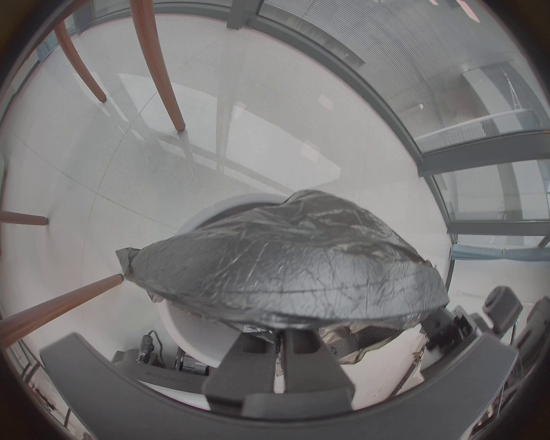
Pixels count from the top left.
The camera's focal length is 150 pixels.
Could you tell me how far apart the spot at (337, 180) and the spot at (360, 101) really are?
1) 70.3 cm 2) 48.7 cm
2
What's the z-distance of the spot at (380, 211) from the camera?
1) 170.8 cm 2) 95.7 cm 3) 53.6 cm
3
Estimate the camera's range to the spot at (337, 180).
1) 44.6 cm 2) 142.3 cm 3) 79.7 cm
1
